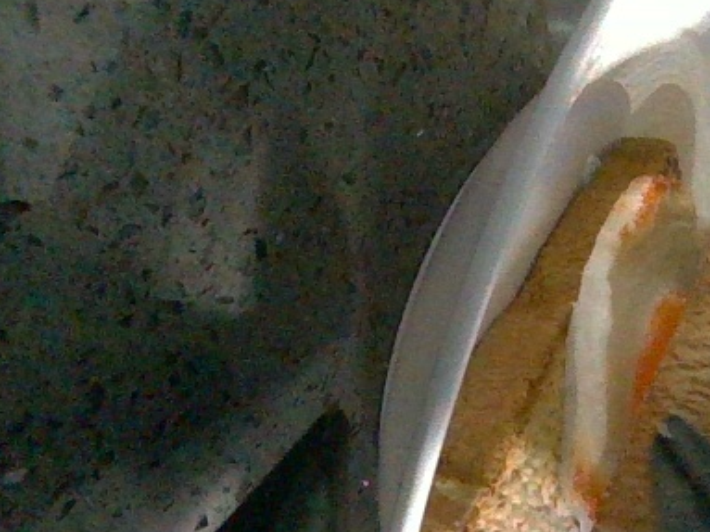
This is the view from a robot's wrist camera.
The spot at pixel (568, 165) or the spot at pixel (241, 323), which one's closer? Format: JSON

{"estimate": "spot at pixel (241, 323)"}

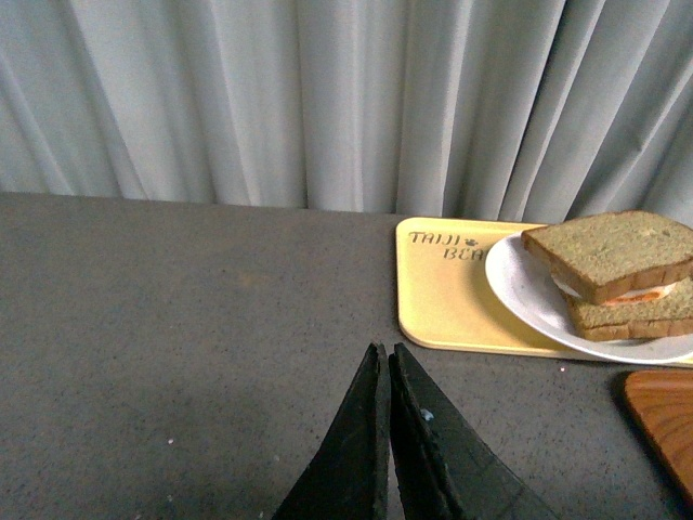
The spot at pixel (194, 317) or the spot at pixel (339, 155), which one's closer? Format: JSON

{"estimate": "spot at pixel (194, 317)"}

